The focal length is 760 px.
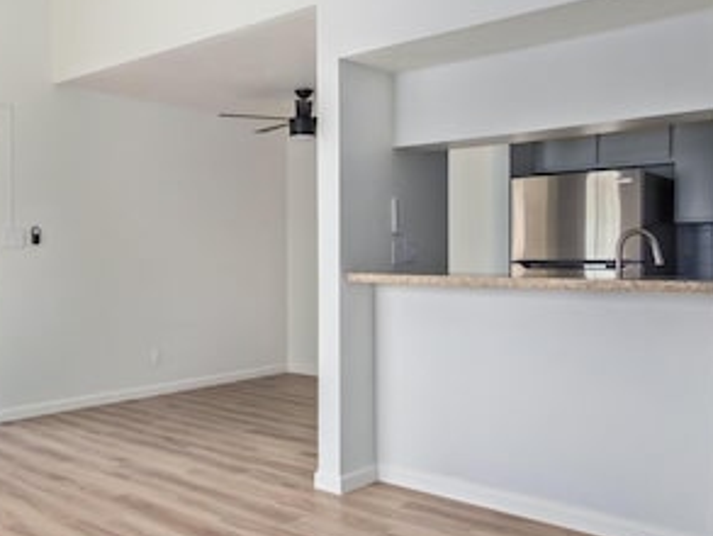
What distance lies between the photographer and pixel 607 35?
3667mm

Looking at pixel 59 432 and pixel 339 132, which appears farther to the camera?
pixel 59 432

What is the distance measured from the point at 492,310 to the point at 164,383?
3.57 meters

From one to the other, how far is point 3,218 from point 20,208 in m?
0.16

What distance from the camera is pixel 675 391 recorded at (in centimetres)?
344

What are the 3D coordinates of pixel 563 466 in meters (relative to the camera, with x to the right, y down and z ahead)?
(0.88, 0.88, 3.71)

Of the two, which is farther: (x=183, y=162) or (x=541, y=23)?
(x=183, y=162)

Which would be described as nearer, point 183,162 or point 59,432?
point 59,432

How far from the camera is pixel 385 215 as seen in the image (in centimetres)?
431

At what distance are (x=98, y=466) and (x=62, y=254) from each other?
2024 mm

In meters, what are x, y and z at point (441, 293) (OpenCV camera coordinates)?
(0.40, 0.12, 4.05)

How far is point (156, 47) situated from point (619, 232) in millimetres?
3312

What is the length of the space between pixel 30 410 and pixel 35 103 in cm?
235

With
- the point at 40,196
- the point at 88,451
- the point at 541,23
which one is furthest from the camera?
the point at 40,196

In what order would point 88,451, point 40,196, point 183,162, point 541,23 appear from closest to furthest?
point 541,23
point 88,451
point 40,196
point 183,162

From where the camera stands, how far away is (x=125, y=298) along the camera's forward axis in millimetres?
6116

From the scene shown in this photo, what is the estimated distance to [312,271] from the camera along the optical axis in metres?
7.74

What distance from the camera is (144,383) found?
6313 millimetres

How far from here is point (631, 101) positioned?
3.61 meters

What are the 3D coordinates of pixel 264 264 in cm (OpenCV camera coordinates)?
(-95, -4, 751)

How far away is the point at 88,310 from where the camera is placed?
229 inches

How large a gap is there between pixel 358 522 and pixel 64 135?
12.4 ft

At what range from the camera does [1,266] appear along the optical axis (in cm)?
519
